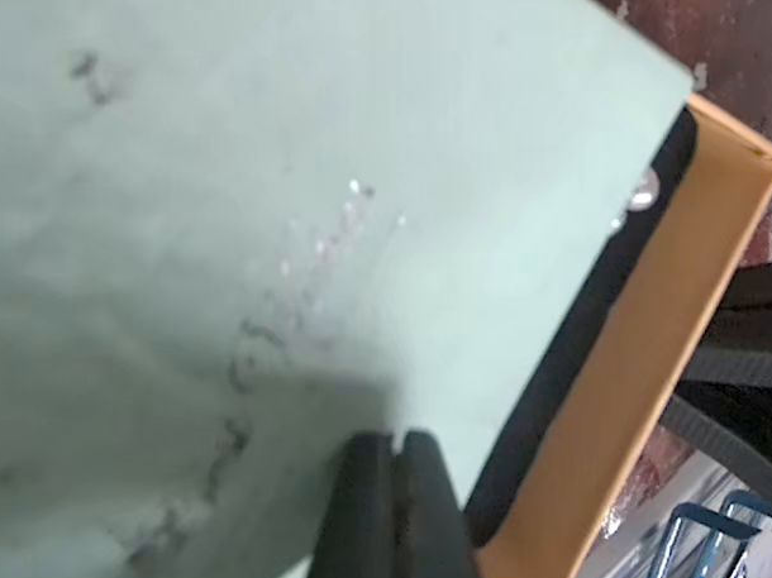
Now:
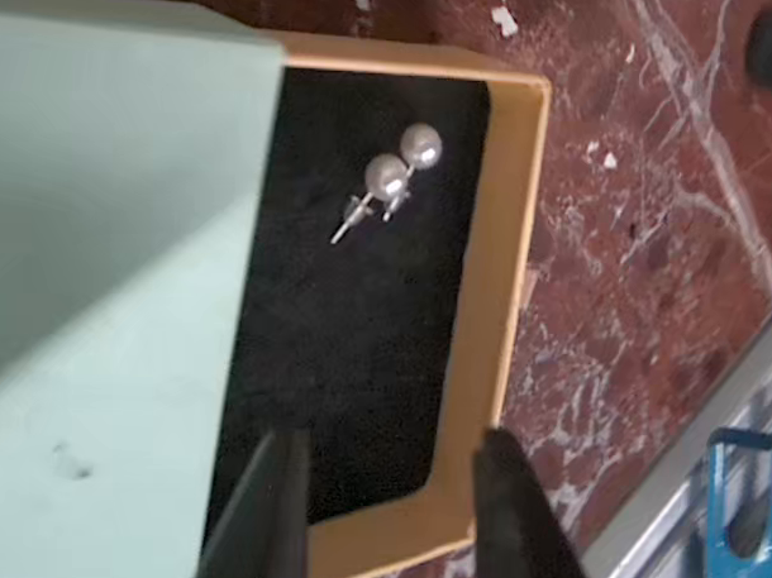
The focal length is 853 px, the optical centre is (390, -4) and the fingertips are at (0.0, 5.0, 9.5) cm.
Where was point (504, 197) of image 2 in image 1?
[694, 263]
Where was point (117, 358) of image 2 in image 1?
[453, 369]
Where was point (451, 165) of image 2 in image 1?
[651, 213]
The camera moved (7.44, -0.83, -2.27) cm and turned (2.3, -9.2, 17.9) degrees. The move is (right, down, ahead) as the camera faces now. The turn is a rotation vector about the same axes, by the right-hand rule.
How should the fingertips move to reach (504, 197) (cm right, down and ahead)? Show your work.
In image 1: (694, 263)
Lens distortion: small
Corrected for the turn = (694, 263) rotated by (-2.3, 9.2, -17.9) degrees = (944, 185)
Disparity in x = 944 − 504 = 440 px
Pixels from centre = 944 − 390 = 554 px
Depth = (focal length × move right − pixels from centre × move ahead) / disparity = (853 × 7.44 − 554 × (-2.27)) / 440 = (6346.32 − (-1257.58)) / 440 = 7603.9 / 440 = 17.3 cm
Right of the camera ≈ 2.3 cm
Down from the camera ≈ 3.8 cm
Offset = (right, down, depth) − fingertips = (2.3, 3.8, 17.3) − (0.0, 5.0, 9.5) = (2.3, -1.2, 7.8) cm
Would the fingertips close on that exact spot? no
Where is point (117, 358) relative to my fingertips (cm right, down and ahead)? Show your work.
In image 1: (453, 369)
Lens distortion: small
Corrected for the turn = (453, 369) rotated by (-2.3, 9.2, -17.9) degrees = (719, 363)
Disparity in x = 719 − 117 = 602 px
Pixels from centre = 719 − 390 = 329 px
Depth = (focal length × move right − pixels from centre × move ahead) / disparity = (853 × 7.44 − 329 × (-2.27)) / 602 = (6346.32 − (-746.83)) / 602 = 7093.15 / 602 = 11.8 cm
Right of the camera ≈ -3.8 cm
Down from the camera ≈ 4.7 cm
Offset = (right, down, depth) − fingertips = (-3.8, 4.7, 11.8) − (0.0, 5.0, 9.5) = (-3.8, -0.3, 2.3) cm
Would the fingertips close on that exact spot? no
